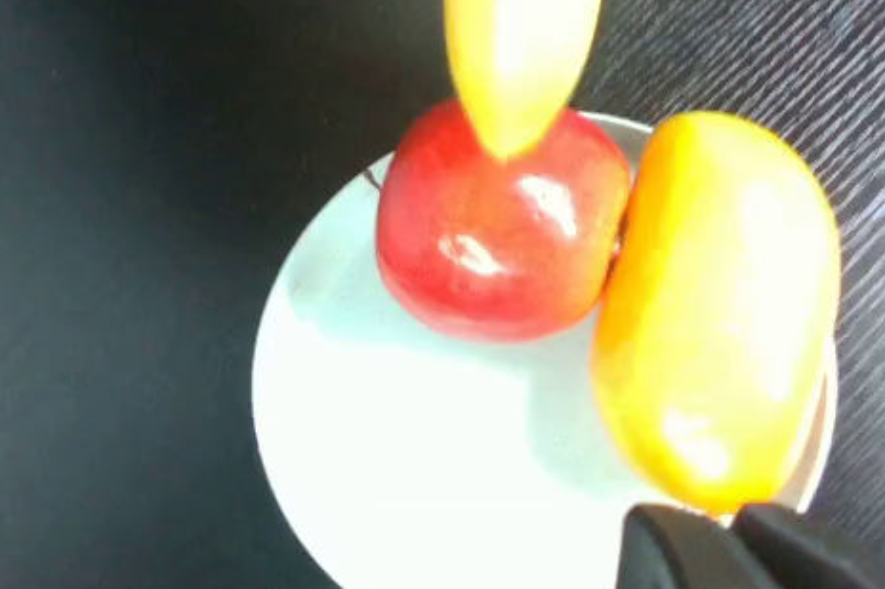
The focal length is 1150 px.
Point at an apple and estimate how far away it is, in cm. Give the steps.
Pixel: (500, 229)
Edges: (378, 210), (619, 234)
Span in the image = sqrt((619 - 378)^2 + (234 - 210)^2) = 242 px
Physical span: about 7.7 cm
Distance from the camera = focal length * physical span / span in the image = 1150 * 7.7 / 242 = 36.6 cm
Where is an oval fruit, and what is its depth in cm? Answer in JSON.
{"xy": [718, 304], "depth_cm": 34.9}
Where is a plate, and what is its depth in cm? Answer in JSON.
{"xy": [433, 513], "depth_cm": 40.6}
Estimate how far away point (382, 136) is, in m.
0.458
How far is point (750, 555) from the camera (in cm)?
10.0
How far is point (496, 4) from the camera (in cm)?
27.5
